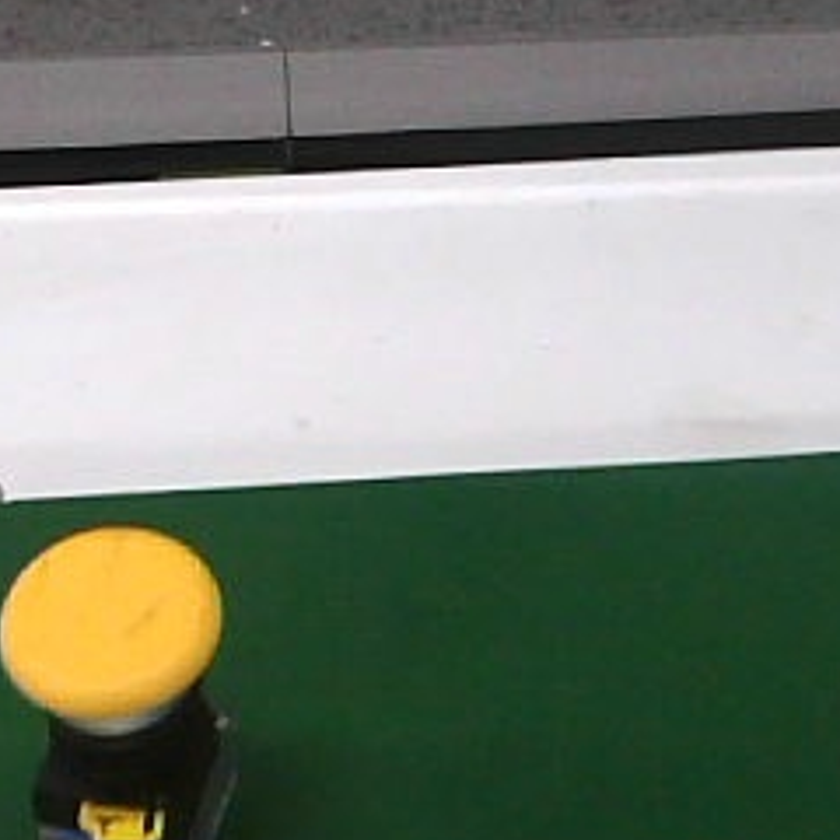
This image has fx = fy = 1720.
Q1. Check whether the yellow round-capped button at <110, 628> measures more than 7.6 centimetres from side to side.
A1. no

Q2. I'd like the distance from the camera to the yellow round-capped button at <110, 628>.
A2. 0.301 metres

